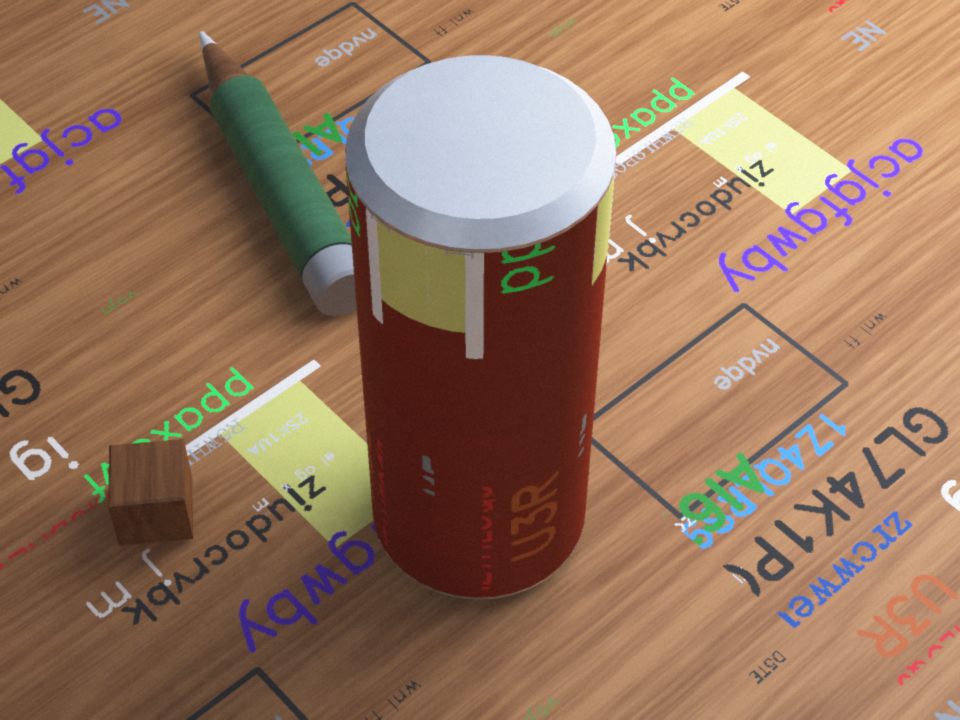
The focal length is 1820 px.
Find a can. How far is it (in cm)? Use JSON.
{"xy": [479, 315], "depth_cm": 35.6}
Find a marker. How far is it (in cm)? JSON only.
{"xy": [282, 181], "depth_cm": 50.7}
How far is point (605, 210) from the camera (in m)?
0.356
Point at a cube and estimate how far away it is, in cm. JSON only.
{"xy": [150, 492], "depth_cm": 44.1}
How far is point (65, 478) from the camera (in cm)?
46.6
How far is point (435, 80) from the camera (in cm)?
36.3
